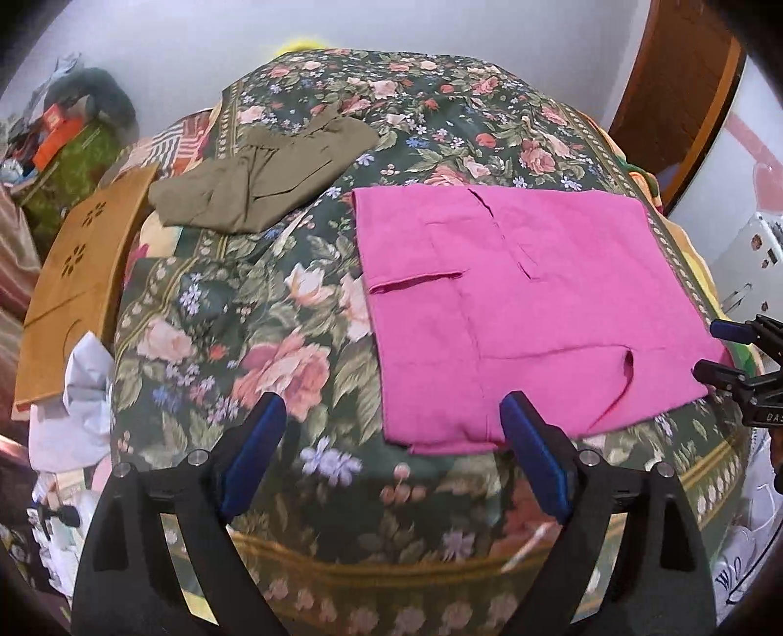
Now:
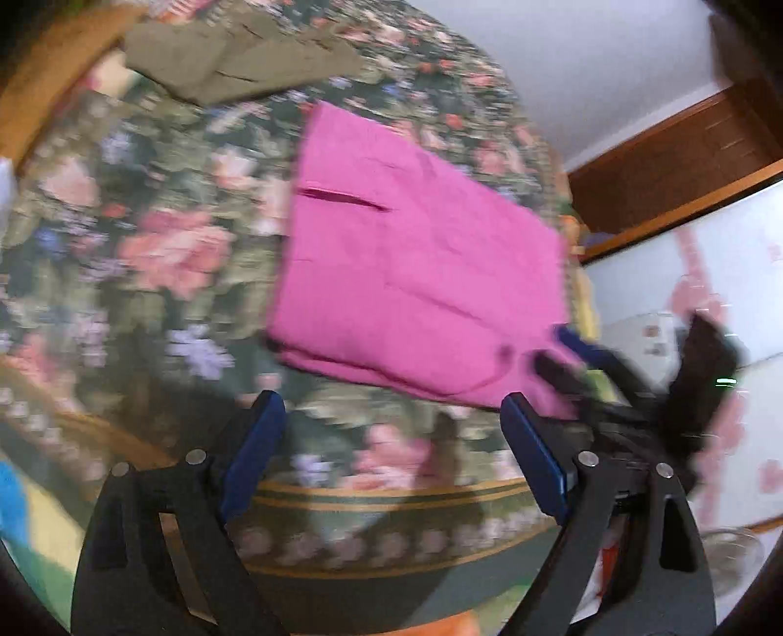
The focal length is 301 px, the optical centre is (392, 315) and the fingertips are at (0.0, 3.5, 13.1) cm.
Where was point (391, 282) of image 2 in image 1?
[485, 354]
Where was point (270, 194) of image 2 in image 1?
[347, 297]
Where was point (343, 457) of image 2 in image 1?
[488, 525]
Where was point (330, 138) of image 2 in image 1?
[376, 224]
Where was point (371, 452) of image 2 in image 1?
[512, 513]
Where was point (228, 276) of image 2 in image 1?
[337, 387]
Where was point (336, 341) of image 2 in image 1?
[452, 427]
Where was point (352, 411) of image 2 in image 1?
[486, 479]
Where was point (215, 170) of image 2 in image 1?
[288, 293]
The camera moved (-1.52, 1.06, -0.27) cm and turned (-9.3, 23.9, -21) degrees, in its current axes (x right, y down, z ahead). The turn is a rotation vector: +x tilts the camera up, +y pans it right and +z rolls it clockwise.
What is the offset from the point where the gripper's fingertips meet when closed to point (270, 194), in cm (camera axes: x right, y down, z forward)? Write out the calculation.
Same point in image 1: (347, 297)
Lens distortion: too large to triangulate
Depth ≈ 16.1 cm
Right of the camera ≈ -7.4 cm
Down from the camera ≈ -7.3 cm
Offset = (right, down, depth) - fingertips = (-7.4, -7.3, 16.1) - (0.0, 3.5, 13.1) = (-7.4, -10.8, 3.0) cm
Between the fingers? no
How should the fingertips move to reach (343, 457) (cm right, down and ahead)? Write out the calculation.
Same point in image 1: (488, 525)
Lens distortion: too large to triangulate
Depth ≈ 11.1 cm
Right of the camera ≈ -2.0 cm
Down from the camera ≈ 5.8 cm
Offset = (right, down, depth) - fingertips = (-2.0, 5.8, 11.1) - (0.0, 3.5, 13.1) = (-2.0, 2.3, -2.0) cm
Between the fingers? maybe
